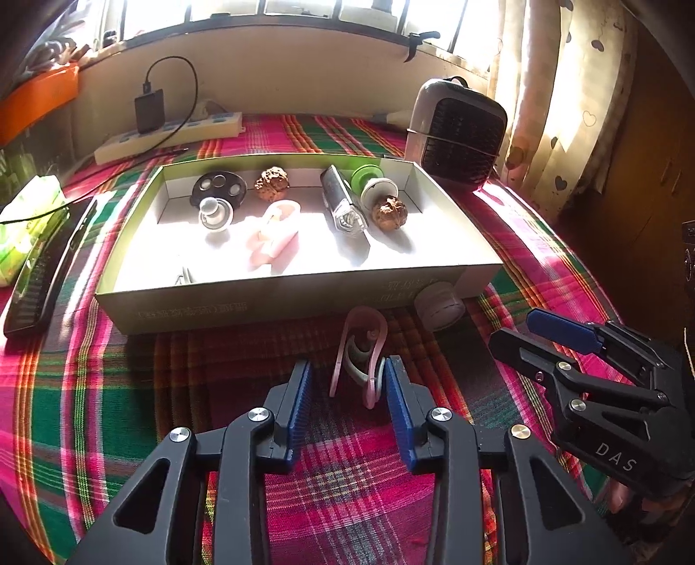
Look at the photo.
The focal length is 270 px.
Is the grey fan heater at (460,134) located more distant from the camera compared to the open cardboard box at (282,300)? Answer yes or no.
yes
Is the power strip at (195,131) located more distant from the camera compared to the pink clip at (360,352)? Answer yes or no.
yes
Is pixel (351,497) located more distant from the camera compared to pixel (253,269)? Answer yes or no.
no
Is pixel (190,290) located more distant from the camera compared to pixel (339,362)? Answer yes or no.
no
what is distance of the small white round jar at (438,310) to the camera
14.1 centimetres
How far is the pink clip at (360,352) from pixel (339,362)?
1.1 centimetres
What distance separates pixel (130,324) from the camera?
10.6 centimetres
